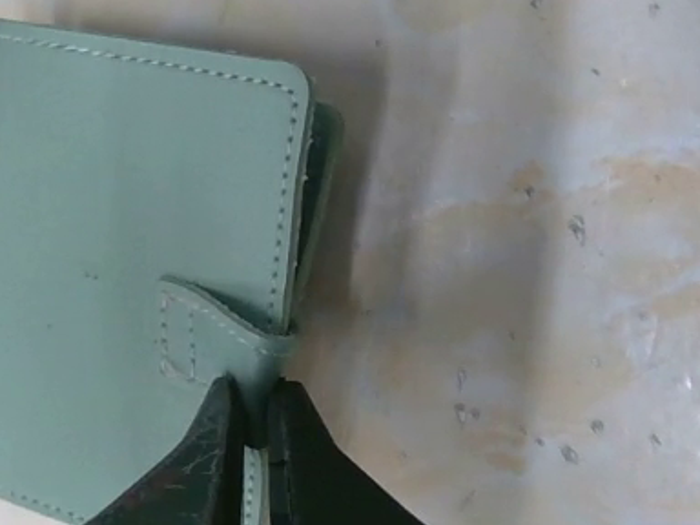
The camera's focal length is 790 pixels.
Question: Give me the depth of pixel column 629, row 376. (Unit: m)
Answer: The depth is 0.147 m.

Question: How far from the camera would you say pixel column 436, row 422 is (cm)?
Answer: The camera is 15.8 cm from pixel column 436, row 422.

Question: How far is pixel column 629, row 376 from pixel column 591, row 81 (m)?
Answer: approx 0.053 m

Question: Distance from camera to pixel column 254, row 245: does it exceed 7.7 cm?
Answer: yes

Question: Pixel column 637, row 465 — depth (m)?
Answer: Approximately 0.148 m.

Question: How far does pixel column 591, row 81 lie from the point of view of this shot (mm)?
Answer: It's about 143 mm away.

